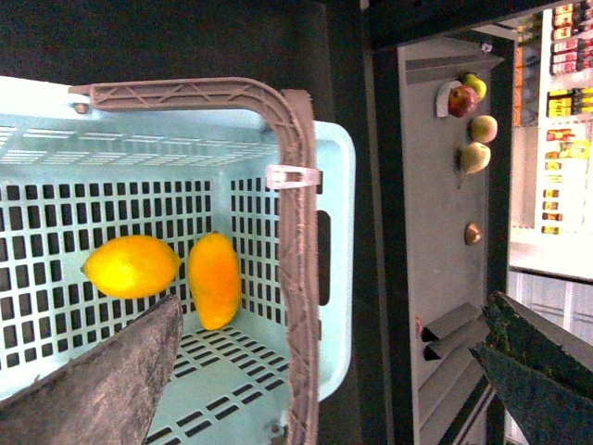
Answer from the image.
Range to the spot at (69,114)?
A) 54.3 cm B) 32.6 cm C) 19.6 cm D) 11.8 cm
C) 19.6 cm

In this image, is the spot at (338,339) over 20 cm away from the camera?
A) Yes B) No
A) Yes

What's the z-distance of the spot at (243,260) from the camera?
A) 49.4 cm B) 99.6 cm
A) 49.4 cm

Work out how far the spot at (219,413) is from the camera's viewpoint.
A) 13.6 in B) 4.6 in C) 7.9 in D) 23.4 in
A) 13.6 in

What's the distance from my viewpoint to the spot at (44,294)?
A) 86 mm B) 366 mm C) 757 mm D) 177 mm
B) 366 mm

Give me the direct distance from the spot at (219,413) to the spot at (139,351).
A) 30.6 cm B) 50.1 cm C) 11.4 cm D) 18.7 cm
A) 30.6 cm

